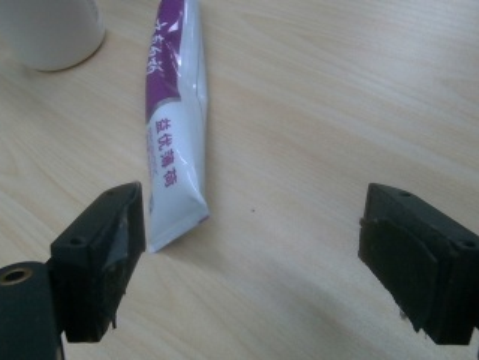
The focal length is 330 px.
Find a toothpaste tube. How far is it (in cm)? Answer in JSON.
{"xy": [175, 78], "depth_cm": 18.6}
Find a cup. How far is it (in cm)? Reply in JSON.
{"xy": [50, 29], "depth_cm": 21.7}
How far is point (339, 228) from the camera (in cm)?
15.6
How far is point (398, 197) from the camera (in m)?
0.083
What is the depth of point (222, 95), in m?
0.211
